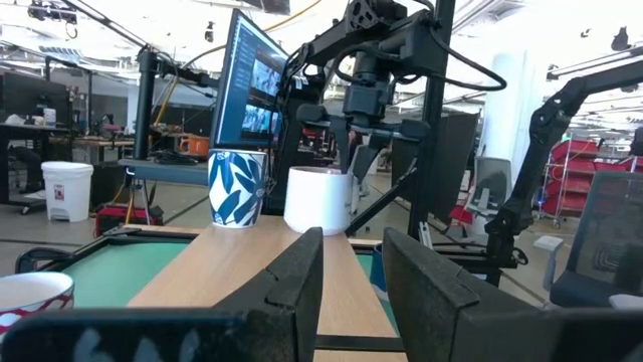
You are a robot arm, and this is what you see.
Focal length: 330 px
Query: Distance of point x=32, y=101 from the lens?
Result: In camera coordinates, point x=32, y=101 has a depth of 355.4 centimeters.
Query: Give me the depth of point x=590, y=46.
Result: The range from the camera to point x=590, y=46 is 344.7 centimeters.
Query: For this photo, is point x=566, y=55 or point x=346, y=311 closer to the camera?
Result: Out of point x=566, y=55 and point x=346, y=311, closest to the camera is point x=346, y=311.
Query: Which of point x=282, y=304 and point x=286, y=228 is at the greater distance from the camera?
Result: Comparing how far point x=282, y=304 and point x=286, y=228 are from the camera, the farther is point x=286, y=228.
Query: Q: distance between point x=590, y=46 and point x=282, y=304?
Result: distance from point x=590, y=46 to point x=282, y=304 is roughly 467.6 centimeters
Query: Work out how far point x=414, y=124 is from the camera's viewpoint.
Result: Point x=414, y=124 has a depth from the camera of 45.0 centimeters.
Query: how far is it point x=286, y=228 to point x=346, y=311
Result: Taking depth into account, point x=286, y=228 and point x=346, y=311 are 22.1 centimeters apart.
